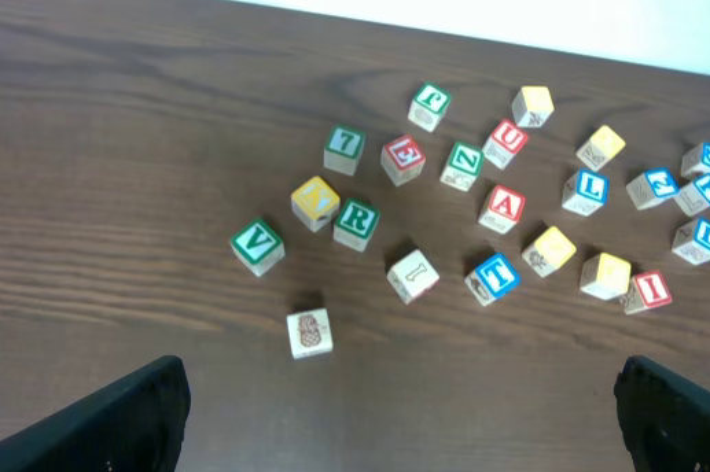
how far r the fingers from the plain cube seen at <311, 342> Answer: about 9.8 inches
if the hand moves 4.4 inches straight ahead, does it still fall short of the yellow-faced cube seen at <315, 198>
(yes/no) Answer: yes
Would you need to slide right to line up with the yellow-faced cube seen at <315, 198>? (yes/no) Answer: no
